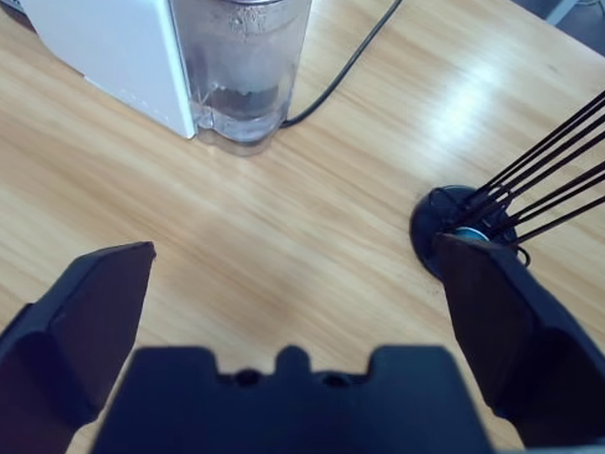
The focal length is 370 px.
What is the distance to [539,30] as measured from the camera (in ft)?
1.66

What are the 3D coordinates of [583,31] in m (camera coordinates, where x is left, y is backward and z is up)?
(-1.293, -1.773, 0.897)

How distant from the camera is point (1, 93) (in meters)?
0.36

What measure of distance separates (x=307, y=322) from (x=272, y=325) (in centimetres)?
3.1

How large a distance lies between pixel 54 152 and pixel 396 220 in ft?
1.09

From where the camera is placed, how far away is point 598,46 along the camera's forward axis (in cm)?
175.1

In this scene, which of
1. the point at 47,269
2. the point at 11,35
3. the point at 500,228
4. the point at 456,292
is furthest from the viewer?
the point at 11,35

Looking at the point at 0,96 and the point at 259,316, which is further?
the point at 0,96

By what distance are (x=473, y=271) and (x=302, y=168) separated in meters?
0.29

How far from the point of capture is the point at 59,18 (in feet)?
1.03

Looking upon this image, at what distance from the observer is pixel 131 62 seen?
308 mm

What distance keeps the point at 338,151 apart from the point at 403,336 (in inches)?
7.77

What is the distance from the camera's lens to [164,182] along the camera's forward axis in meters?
0.35

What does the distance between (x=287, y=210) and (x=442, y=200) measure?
157mm

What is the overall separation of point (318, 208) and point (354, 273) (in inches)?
2.87

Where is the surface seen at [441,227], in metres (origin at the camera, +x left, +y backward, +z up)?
(-0.137, -0.367, 0.000)

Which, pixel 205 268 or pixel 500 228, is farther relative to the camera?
pixel 500 228

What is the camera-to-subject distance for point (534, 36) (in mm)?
501

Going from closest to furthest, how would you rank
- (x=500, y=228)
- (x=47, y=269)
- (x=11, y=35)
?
(x=47, y=269)
(x=500, y=228)
(x=11, y=35)

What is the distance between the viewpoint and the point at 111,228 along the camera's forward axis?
32.8cm

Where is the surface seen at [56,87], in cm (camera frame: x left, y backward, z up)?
(24.2, -37.2, 13.7)

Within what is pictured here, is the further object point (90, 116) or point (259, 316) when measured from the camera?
point (90, 116)

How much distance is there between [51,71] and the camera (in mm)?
377
